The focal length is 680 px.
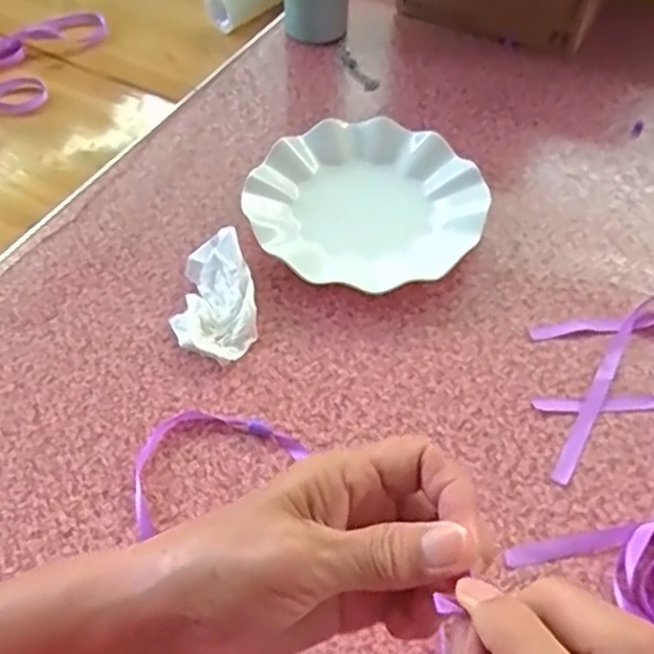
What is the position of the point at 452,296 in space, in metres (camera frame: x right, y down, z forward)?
(0.092, -0.023, 0.506)

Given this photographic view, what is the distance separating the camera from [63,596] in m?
0.27

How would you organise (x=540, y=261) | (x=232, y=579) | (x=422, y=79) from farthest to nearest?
(x=422, y=79)
(x=540, y=261)
(x=232, y=579)

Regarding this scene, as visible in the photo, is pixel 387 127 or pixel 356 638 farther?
pixel 387 127

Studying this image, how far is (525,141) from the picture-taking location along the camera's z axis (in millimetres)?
606

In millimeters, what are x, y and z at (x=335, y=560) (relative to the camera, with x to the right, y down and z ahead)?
(2, 82, 248)

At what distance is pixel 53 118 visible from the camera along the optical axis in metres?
0.68

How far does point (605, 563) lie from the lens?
401 mm

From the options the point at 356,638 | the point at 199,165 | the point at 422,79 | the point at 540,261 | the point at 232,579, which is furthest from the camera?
the point at 422,79

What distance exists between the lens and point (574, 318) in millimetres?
498

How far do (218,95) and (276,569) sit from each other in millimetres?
502

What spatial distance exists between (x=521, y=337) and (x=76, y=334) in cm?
31.9

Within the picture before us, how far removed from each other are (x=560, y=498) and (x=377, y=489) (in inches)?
7.53

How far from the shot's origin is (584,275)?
1.704 ft

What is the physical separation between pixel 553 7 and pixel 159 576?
0.58 metres

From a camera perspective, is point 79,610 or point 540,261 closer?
point 79,610

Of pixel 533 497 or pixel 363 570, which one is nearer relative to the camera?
pixel 363 570

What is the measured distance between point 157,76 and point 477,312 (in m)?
0.46

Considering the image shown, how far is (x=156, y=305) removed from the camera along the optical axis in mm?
498

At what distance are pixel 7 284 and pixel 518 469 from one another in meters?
0.39

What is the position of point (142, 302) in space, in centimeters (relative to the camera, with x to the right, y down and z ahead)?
(-13.8, -1.9, 50.0)

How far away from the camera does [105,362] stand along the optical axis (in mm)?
472

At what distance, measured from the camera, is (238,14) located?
0.72 m
